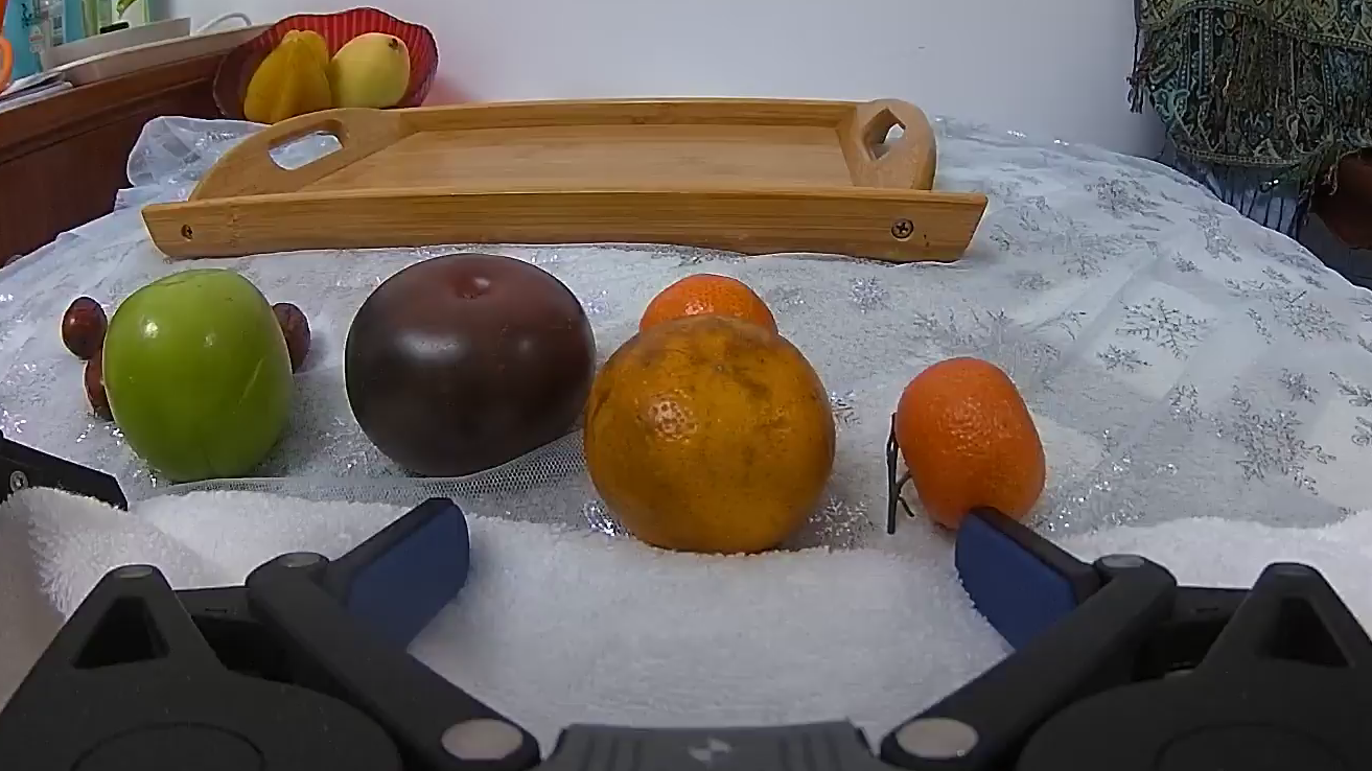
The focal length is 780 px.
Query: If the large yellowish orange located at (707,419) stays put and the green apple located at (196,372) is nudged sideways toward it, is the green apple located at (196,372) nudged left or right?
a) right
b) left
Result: a)
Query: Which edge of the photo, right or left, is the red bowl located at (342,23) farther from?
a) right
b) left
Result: a)
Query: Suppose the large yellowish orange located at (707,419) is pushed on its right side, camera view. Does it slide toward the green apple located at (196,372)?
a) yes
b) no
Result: a)
